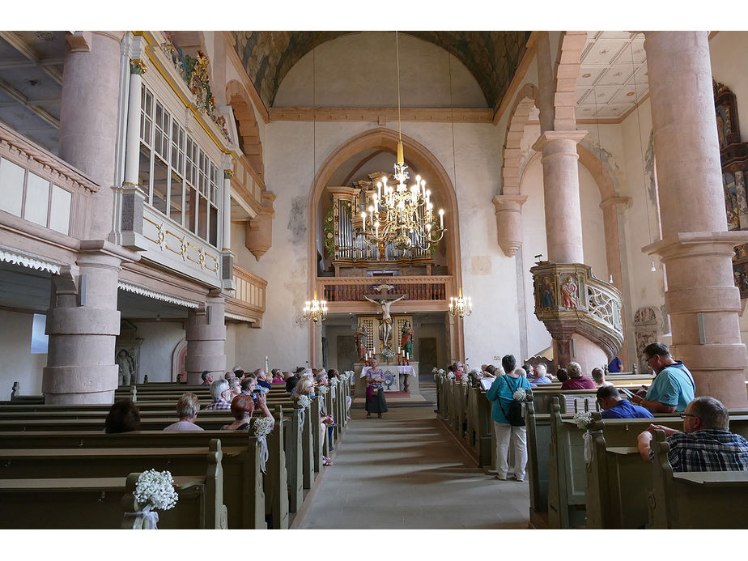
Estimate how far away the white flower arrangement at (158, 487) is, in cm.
218.4
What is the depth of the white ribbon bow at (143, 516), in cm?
216.6
